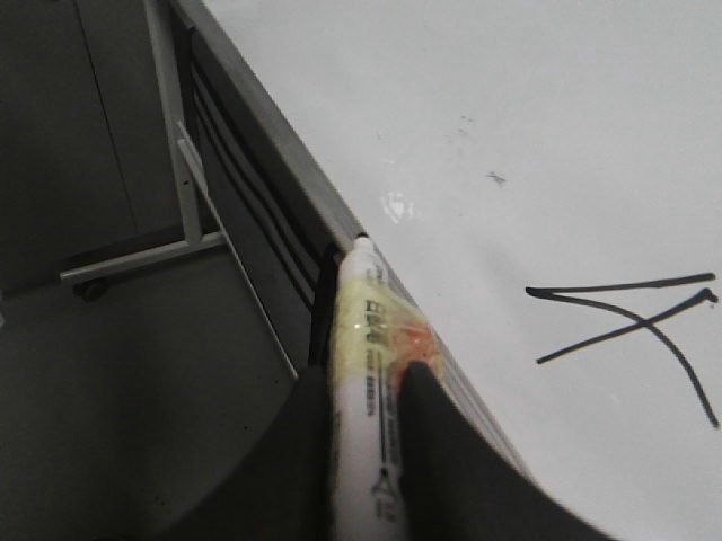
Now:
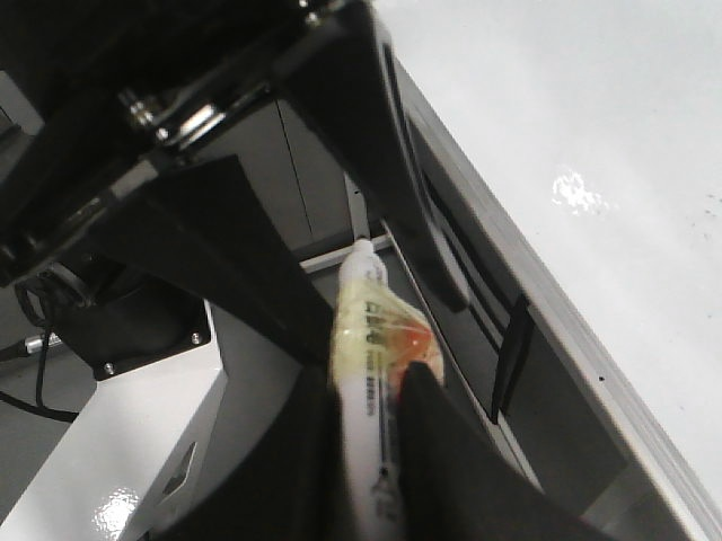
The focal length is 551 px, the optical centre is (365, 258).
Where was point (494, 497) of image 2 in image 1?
on the gripper
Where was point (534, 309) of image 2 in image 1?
[327, 227]
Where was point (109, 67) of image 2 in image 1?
moved
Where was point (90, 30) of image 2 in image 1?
out of view
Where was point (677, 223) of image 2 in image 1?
[441, 143]
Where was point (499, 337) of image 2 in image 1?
[311, 294]
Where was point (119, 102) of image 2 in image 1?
moved
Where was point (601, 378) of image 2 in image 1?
hidden
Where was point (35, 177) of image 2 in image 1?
moved
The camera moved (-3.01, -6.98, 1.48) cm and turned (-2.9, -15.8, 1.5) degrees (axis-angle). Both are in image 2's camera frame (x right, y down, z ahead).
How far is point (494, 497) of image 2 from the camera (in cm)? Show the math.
In image 1: it moves with the camera, so can't triangulate
Estimated depth ≈ 6.9 cm
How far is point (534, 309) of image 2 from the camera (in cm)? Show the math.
In image 1: (327, 227)
Lens distortion: small
With the camera's turn undone = (327, 227) rotated by (2.9, 15.8, -1.5) degrees = (480, 197)
Shift in y = 197 − 309 = -112 px
Pixels from centre = 197 − 258 = -61 px
Depth = (focal length × move down − pixels from centre × move ahead) / shift = (551 × (-6.98) − (-61) × 1.48) / (-112) = (-3845.98 − (-90.28)) / (-112) = -3755.7 / (-112) = 33.5 cm
